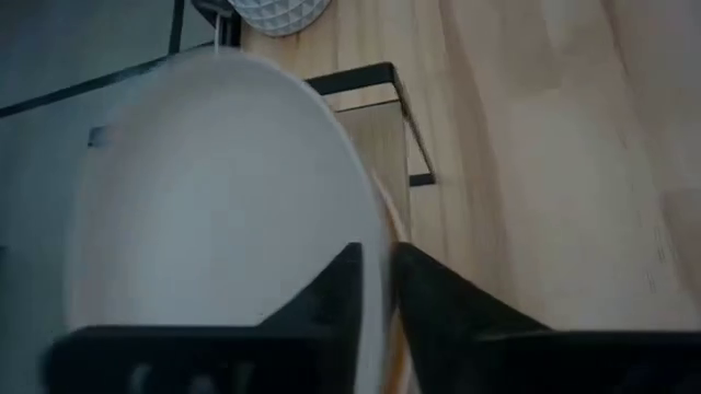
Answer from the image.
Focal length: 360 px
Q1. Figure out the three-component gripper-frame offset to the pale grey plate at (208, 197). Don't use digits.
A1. Left by seven centimetres, then up by zero centimetres, then forward by five centimetres

